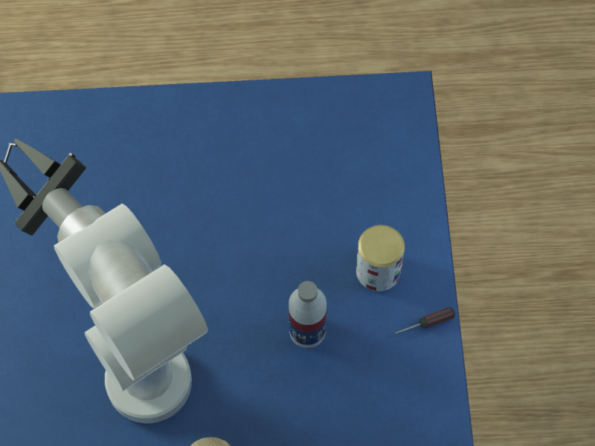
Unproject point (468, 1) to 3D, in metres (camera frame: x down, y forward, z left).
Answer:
(-0.579, 3.571, -0.445)

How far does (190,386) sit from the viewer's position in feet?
7.147

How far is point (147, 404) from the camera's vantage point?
7.056 feet

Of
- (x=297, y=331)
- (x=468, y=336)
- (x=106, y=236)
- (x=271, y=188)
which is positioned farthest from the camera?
(x=468, y=336)

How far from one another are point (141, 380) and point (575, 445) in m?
1.346

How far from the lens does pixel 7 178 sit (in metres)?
2.053

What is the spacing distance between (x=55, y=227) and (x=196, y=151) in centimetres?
27.6

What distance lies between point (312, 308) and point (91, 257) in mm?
387

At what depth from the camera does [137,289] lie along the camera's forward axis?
172.5 centimetres

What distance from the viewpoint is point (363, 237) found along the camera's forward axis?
86.10 inches

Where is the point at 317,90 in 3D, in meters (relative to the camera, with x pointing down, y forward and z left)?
(-0.235, 2.429, -0.035)

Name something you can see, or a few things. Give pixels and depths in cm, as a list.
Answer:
- can (379, 258): 217.1 cm
- bottle (307, 315): 210.5 cm

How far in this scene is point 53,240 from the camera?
230.9 centimetres

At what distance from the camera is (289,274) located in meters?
2.280

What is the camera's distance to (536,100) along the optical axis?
3444 millimetres

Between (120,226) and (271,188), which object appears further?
(271,188)

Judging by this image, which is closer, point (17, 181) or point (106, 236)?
point (106, 236)

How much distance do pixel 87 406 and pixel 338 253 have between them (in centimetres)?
48.3
